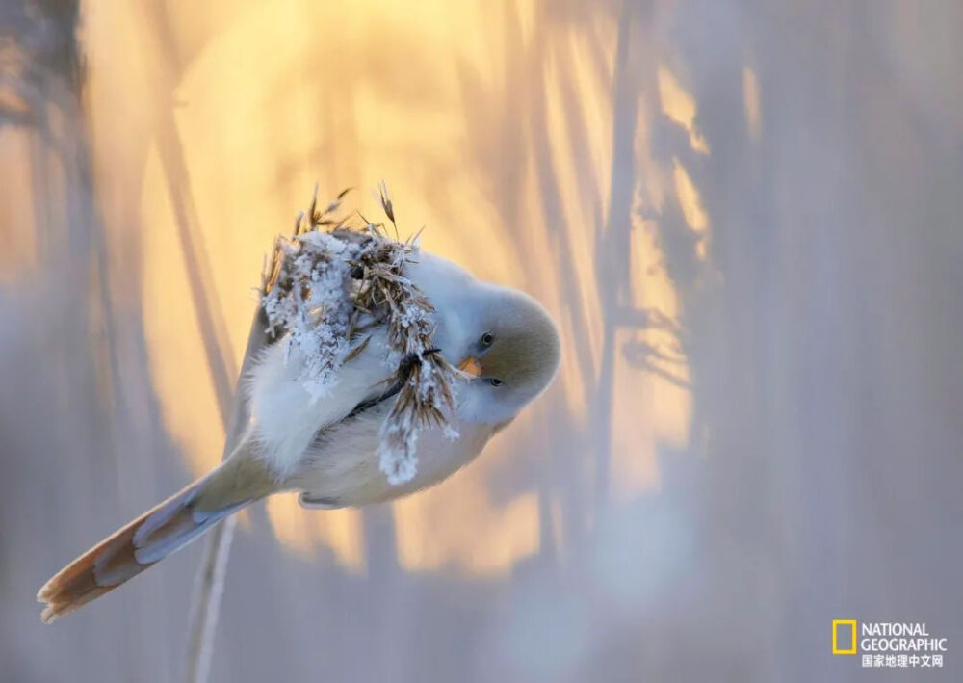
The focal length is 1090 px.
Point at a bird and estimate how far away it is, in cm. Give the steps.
Position in the image: (342, 427)
Opposite edges: (38, 596), (546, 311)
Size in the image = √((546 - 38)² + (596 - 311)²) = 582 px
Real size ≈ 14.5 cm
Distance = focal length × real size / size in the image = 1090 × 14.5 / 582 = 27.2 cm
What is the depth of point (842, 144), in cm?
34.2
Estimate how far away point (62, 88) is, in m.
0.359
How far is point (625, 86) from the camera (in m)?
0.349
